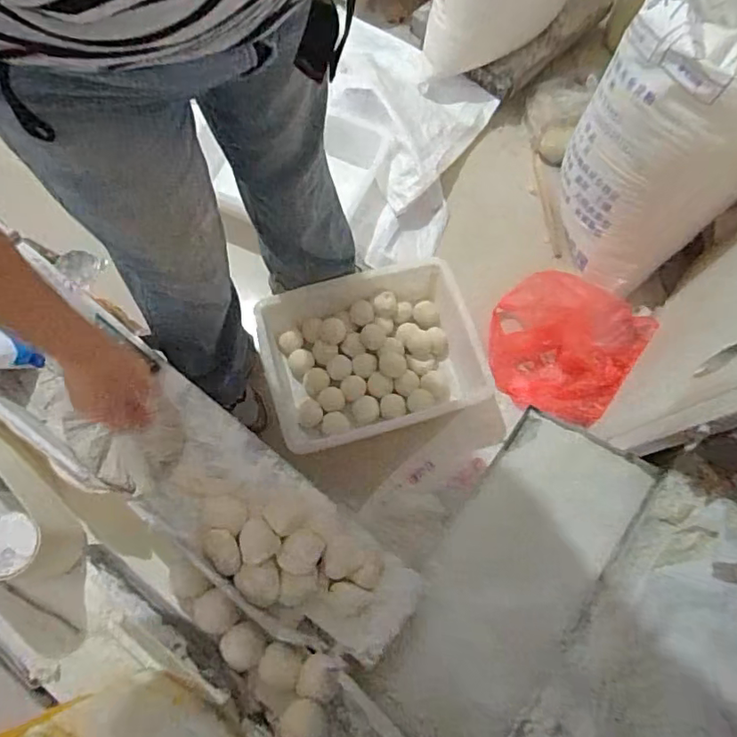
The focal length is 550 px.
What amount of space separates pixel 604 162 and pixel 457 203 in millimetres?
414

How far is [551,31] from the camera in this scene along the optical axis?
1.36 metres

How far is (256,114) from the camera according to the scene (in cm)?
67.6

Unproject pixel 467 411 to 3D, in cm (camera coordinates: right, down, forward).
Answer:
(21.1, 9.2, 116.3)

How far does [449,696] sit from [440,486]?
1.477ft

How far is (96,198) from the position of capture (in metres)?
0.55

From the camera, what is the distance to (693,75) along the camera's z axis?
2.718 ft

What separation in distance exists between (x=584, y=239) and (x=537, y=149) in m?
0.28

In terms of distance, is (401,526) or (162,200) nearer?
(162,200)

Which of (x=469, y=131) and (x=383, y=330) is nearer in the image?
(x=383, y=330)

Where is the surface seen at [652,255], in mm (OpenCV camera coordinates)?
(569, -227, 1094)

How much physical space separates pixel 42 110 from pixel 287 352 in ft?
2.40

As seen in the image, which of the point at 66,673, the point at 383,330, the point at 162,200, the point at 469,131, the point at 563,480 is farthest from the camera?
the point at 469,131

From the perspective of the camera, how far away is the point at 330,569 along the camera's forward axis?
704 mm

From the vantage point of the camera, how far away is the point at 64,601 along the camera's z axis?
697 millimetres

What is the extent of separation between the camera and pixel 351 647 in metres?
0.69

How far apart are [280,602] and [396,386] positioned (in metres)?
0.55

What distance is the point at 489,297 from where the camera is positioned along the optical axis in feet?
4.32

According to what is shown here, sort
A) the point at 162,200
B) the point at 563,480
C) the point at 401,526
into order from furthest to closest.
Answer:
the point at 401,526, the point at 563,480, the point at 162,200

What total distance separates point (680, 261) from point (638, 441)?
2.179 ft

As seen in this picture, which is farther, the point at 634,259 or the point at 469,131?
the point at 469,131

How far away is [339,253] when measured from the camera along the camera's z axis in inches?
43.21

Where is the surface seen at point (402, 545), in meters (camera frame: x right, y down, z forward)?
(0.064, 0.331, 1.023)
